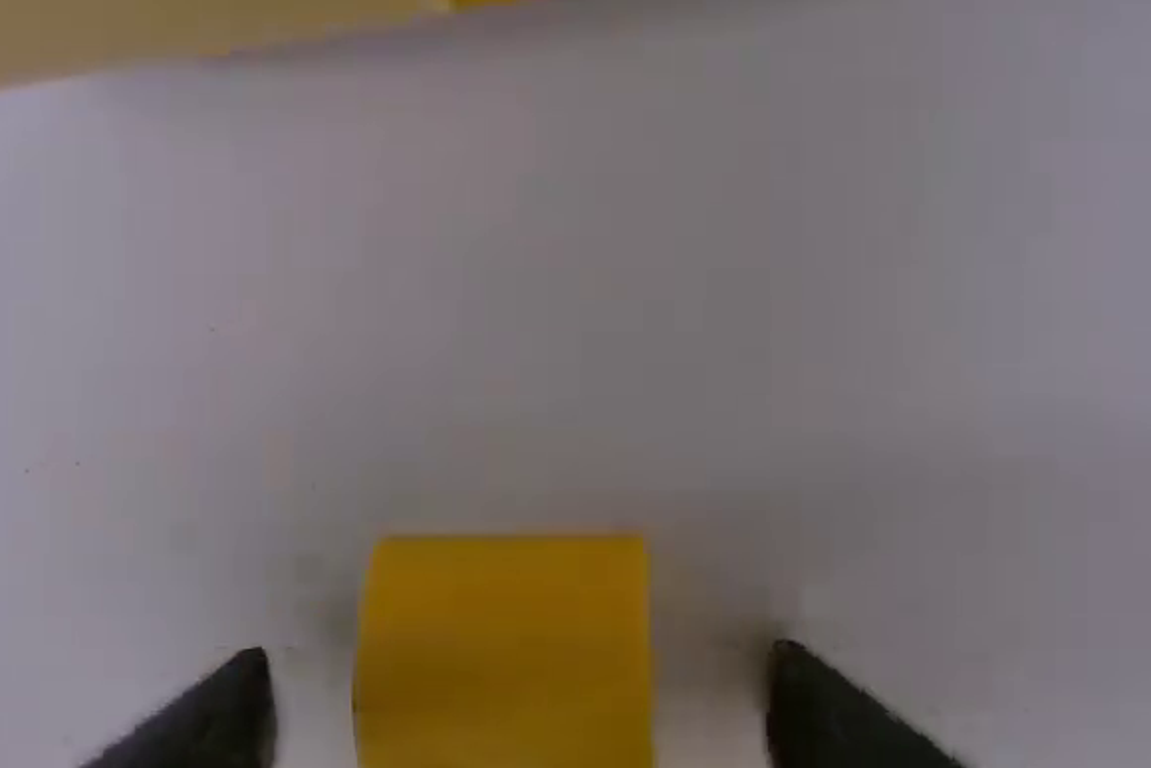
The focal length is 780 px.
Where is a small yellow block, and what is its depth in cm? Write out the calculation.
Location: (501, 655)
Edges: (352, 702), (649, 702)
Size in the image = 649 - 352 = 297 px
Real size ~ 3.0 cm
Distance from the camera = focal length * real size / size in the image = 780 * 3.0 / 297 = 7.9 cm
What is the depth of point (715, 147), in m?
0.068
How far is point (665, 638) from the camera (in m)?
0.097
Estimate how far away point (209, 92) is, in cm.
7.0
